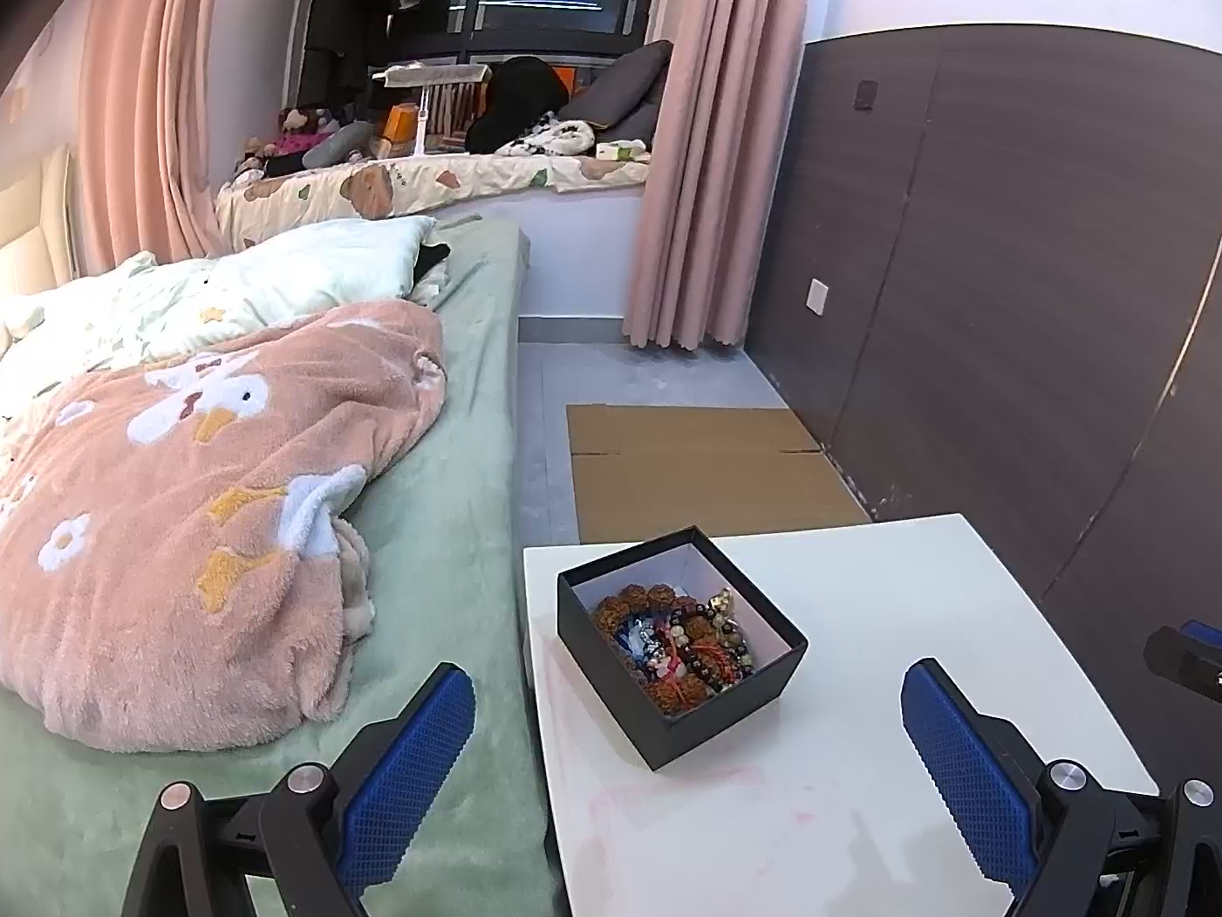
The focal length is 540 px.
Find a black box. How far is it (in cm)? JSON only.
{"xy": [682, 560], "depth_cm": 37.7}
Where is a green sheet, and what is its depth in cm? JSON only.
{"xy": [468, 911], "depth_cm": 20.0}
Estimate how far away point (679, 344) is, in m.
1.899
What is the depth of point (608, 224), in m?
1.566
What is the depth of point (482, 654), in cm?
33.1
